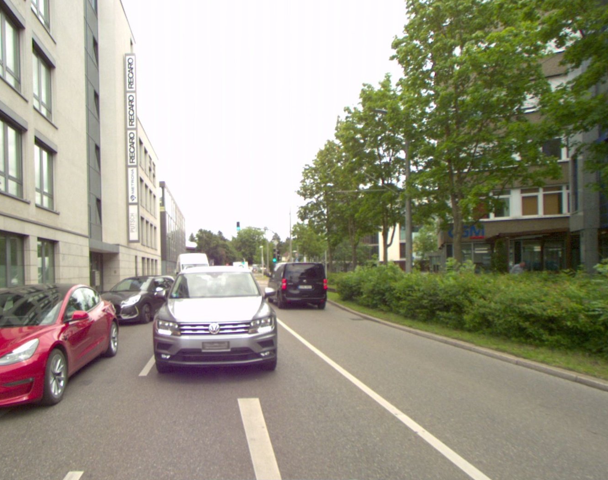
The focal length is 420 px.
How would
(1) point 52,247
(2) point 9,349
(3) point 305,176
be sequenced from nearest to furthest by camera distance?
(2) point 9,349
(1) point 52,247
(3) point 305,176

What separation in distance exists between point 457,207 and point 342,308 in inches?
307

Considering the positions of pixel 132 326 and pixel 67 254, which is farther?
pixel 67 254

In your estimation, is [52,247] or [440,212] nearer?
[52,247]

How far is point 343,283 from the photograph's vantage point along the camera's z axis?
1938 cm

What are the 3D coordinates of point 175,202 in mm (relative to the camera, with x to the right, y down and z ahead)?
(-20853, -6069, 64578)

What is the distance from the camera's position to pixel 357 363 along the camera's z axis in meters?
7.69

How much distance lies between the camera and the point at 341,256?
63385 mm

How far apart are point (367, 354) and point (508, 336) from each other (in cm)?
251

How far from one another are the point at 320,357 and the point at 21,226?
10.2 metres

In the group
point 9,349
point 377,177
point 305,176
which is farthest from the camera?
point 305,176

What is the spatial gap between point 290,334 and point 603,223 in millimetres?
17864

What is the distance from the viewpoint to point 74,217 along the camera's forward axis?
1674 cm

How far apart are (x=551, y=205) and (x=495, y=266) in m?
7.46

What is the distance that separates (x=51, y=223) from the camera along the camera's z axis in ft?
46.5

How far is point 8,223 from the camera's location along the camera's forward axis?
10926mm

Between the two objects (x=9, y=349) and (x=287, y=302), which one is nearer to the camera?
(x=9, y=349)

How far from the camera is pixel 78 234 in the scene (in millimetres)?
17150

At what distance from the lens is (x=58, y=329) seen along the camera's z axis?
193 inches

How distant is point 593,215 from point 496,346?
53.8ft

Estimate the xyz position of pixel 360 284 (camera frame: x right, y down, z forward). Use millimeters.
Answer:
(1953, 1742, 16885)

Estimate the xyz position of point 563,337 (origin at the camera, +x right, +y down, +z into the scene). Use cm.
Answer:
(418, 169, 804)

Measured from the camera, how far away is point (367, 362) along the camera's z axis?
784 centimetres
